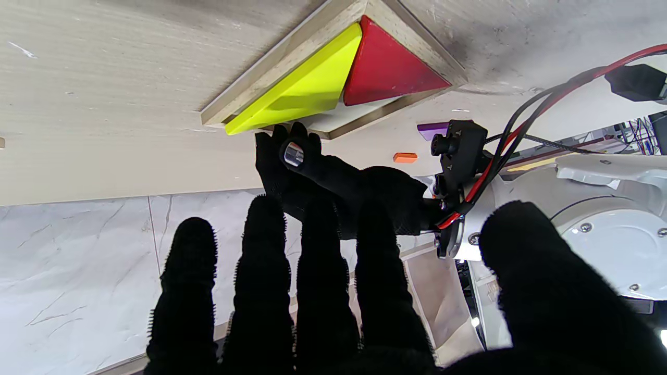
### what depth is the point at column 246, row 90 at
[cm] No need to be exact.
Close to 19cm.

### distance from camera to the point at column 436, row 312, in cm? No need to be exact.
Roughly 103cm.

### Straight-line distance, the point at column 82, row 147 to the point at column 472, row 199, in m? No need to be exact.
approx 0.33m

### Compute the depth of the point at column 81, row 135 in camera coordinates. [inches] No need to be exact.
It's 9in away.

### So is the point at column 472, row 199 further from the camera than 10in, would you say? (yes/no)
No.

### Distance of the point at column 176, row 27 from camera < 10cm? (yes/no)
No.

